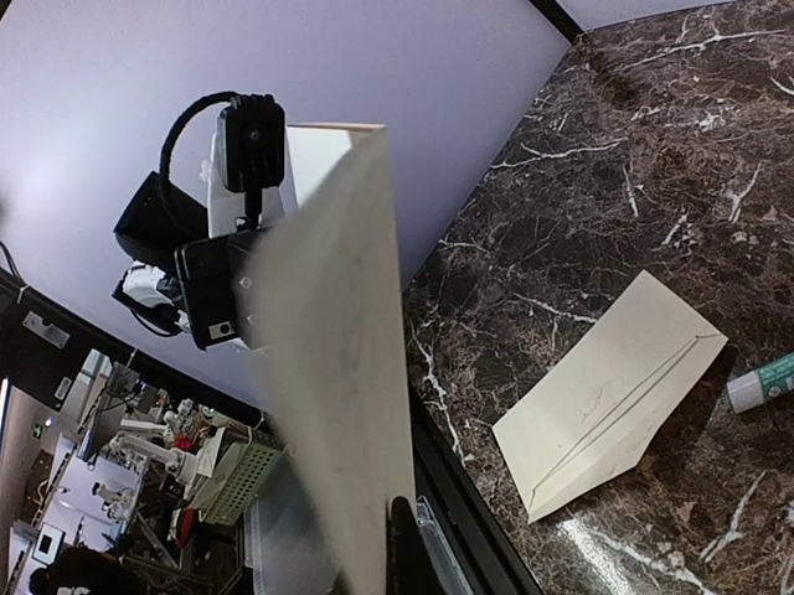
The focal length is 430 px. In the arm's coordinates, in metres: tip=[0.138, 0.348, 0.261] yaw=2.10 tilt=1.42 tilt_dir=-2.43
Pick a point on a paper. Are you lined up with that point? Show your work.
Paper: pixel (586, 424)
Where the gripper would land if lowered vertically: (681, 565)
Gap right in the image ≈ -0.037 m
Gap up in the image ≈ 0.143 m
Image right, in the arm's axes = (cos(yaw), sin(yaw)) = (cos(2.10), sin(2.10)) = (-0.505, 0.863)
Image up, in the arm's axes = (-sin(yaw), cos(yaw)) = (-0.863, -0.505)
Move = gap right × image right + gap up × image up = -0.037 × (-0.505, 0.863) + 0.143 × (-0.863, -0.505) = (-0.105, -0.104) m
Goal = tip + move = (0.138, 0.348) + (-0.105, -0.104) = (0.033, 0.244) m
Length of the move = √((-0.105)² + (-0.104)²) = 0.148 m
Lined up (within 0.02 m)? 0.148 ≥ 0.02, so no
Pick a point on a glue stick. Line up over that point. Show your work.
Glue stick: pixel (746, 391)
Where the gripper would land if lowered vertically: (681, 565)
Gap right in the image ≈ 0.091 m
Gap up in the image ≈ 0.080 m
Image right, in the arm's axes = (cos(yaw), sin(yaw)) = (cos(2.10), sin(2.10)) = (-0.505, 0.863)
Image up, in the arm's axes = (-sin(yaw), cos(yaw)) = (-0.863, -0.505)
Move = gap right × image right + gap up × image up = 0.091 × (-0.505, 0.863) + 0.080 × (-0.863, -0.505) = (-0.115, 0.038) m
Goal = tip + move = (0.138, 0.348) + (-0.115, 0.038) = (0.023, 0.386) m
Length of the move = √((-0.115)² + 0.038²) = 0.121 m
Lined up already (within 0.02 m)? 0.121 ≥ 0.02, so no
